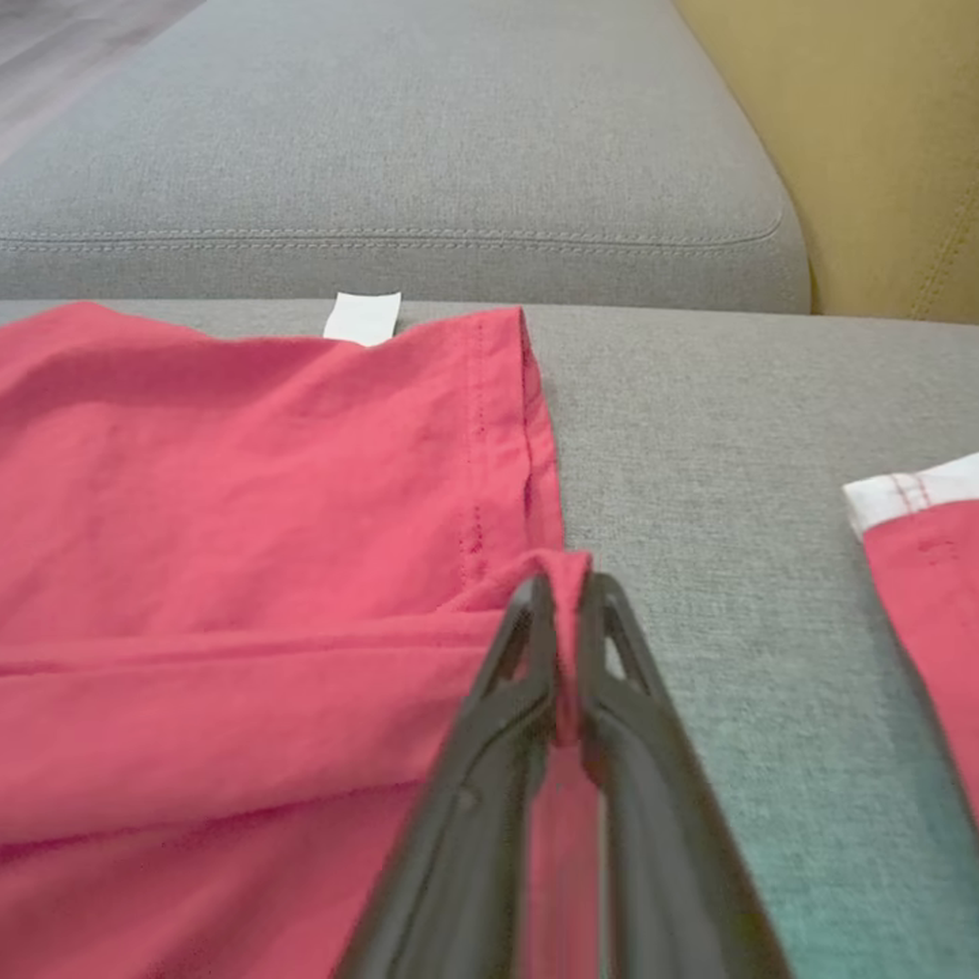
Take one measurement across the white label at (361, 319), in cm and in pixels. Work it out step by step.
Actual size ≈ 2.6 cm
Edges: (328, 319), (397, 319)
Size in the image = 397 − 328 = 69 px
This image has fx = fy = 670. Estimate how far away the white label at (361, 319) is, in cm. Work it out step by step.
Distance from the camera = focal length × actual size ÷ size in the image = 670 × 2.6 ÷ 69 = 25.2 cm
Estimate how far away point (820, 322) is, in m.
0.29
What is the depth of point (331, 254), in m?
0.38
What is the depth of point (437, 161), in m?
0.40
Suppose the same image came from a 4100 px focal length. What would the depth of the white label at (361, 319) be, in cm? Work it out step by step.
Distance from the camera = focal length × actual size ÷ size in the image = 4100 × 2.6 ÷ 69 = 154.5 cm
